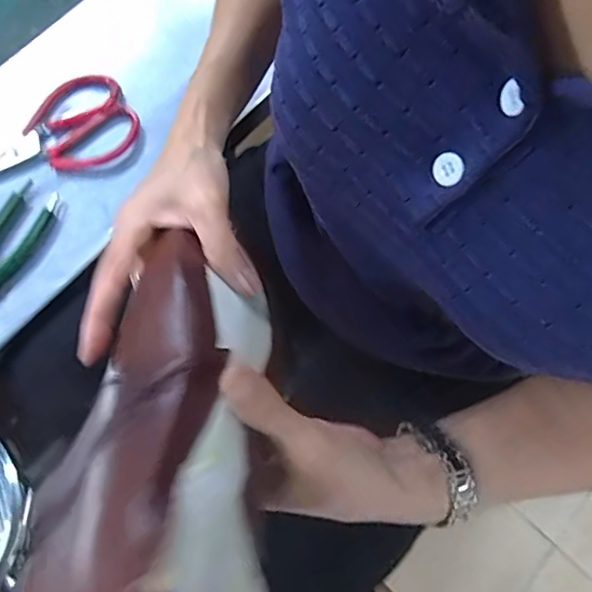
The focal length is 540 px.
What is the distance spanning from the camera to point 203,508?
22.6 centimetres

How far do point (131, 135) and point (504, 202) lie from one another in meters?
0.409

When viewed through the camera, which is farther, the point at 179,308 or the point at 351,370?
the point at 351,370

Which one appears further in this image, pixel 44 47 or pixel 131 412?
pixel 44 47

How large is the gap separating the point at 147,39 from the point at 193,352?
43.2 centimetres

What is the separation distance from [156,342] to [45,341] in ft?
0.913

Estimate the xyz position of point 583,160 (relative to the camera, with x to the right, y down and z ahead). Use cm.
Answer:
(9.7, -4.7, 19.3)

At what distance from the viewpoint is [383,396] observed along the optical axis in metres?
0.676

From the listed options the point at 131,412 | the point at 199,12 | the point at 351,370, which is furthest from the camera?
the point at 351,370

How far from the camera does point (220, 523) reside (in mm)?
229

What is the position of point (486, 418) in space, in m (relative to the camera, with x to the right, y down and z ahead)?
(0.110, 0.070, 0.344)

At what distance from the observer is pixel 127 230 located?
0.310m

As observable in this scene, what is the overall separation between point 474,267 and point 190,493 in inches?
5.84

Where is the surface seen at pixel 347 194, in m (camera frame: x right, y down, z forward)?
(0.023, -0.048, 0.249)

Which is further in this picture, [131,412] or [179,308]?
[179,308]

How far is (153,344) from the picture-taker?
0.284 m

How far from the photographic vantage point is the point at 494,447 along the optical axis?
1.081 feet

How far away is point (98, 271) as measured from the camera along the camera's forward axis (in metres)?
0.304

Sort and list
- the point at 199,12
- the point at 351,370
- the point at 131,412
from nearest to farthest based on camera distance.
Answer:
the point at 131,412, the point at 199,12, the point at 351,370

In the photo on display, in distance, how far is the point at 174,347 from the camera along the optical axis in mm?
278

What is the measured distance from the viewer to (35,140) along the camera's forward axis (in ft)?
1.682

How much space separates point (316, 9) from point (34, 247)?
1.263ft

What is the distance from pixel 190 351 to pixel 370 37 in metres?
0.166
